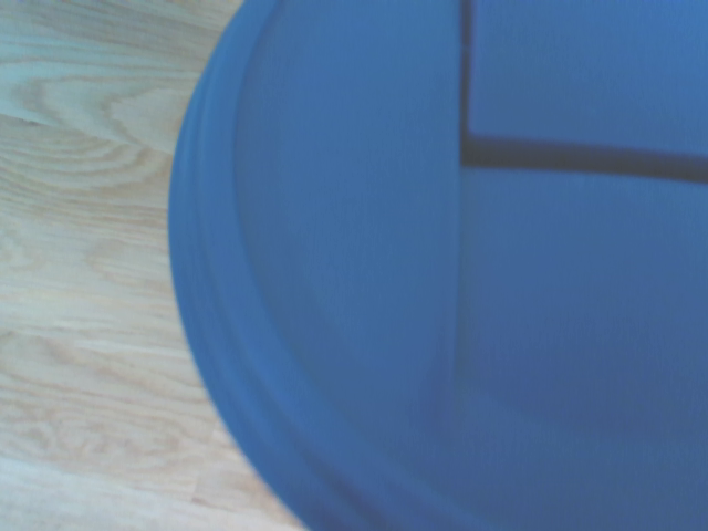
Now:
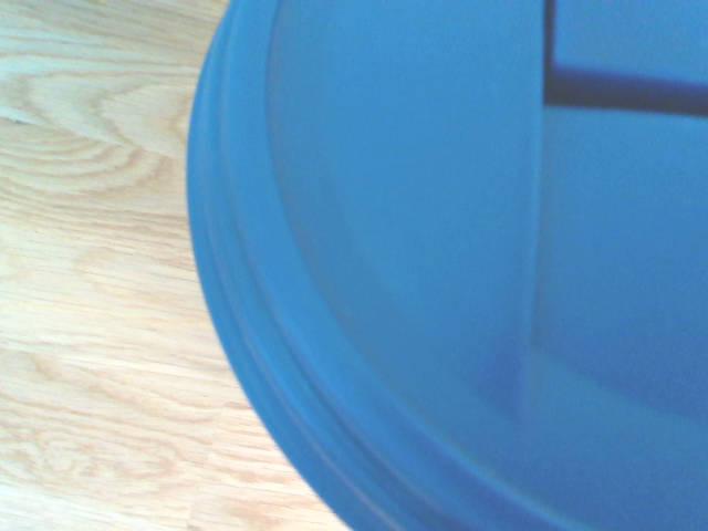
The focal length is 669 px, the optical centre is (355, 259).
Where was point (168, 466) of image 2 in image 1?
[175, 443]
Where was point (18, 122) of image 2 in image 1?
[32, 123]
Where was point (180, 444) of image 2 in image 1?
[186, 422]
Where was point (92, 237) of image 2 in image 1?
[102, 230]
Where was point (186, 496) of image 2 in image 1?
[191, 470]
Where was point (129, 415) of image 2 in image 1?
[138, 395]
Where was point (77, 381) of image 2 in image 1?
[89, 364]
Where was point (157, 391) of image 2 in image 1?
[164, 373]
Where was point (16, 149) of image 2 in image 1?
[30, 149]
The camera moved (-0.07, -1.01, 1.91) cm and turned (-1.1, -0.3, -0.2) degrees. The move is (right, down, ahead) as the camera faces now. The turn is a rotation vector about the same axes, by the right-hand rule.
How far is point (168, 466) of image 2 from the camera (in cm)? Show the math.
In image 1: (175, 443)
Lens distortion: small
Without the rotation = (175, 443) rotated by (1.1, 0.3, 0.2) degrees = (179, 428)
Disparity in y = 428 - 466 = -38 px
Pixels from centre = 428 - 259 = 169 px
Depth = (focal length · move down - pixels from centre · move ahead) / disparity = (669 · (-1.01) - 169 · 1.91) / (-38) = (-675.69 - 322.79) / (-38) = -998.48 / (-38) = 26.3 cm
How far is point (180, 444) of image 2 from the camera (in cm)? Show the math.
In image 1: (186, 422)
Lens distortion: small
Without the rotation = (186, 422) rotated by (1.1, 0.3, 0.2) degrees = (190, 408)
Disparity in y = 408 - 444 = -36 px
Pixels from centre = 408 - 259 = 149 px
Depth = (focal length · move down - pixels from centre · move ahead) / disparity = (669 · (-1.01) - 149 · 1.91) / (-36) = (-675.69 - 284.59) / (-36) = -960.28 / (-36) = 26.7 cm
